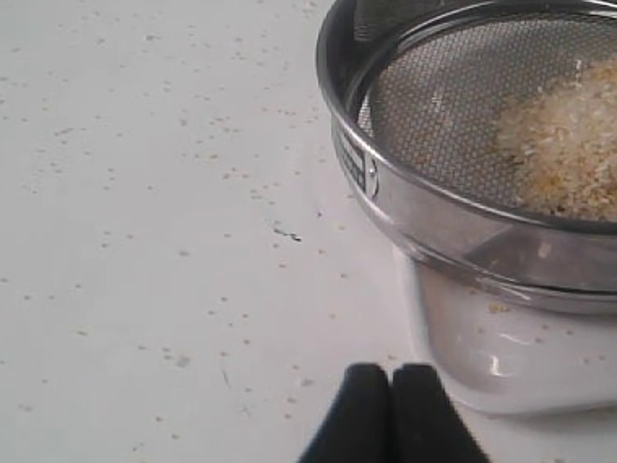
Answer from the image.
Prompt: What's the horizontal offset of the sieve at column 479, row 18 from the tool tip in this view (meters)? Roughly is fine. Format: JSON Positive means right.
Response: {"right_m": 0.05}

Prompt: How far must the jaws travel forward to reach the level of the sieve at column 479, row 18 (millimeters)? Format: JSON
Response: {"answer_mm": 305}

